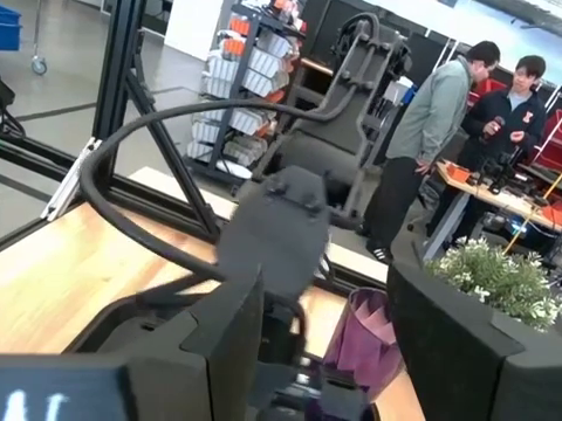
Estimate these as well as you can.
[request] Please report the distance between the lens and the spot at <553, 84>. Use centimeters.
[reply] Roughly 365.4 centimeters.
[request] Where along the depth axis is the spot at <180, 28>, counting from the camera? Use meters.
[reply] Roughly 4.814 meters.
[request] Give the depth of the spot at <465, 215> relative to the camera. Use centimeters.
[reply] Roughly 274.8 centimeters.
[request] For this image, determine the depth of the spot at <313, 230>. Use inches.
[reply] Roughly 8.2 inches.
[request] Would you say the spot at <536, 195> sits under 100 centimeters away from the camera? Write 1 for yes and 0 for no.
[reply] 0
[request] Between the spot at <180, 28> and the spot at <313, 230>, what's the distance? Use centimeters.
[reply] Roughly 529.4 centimeters.
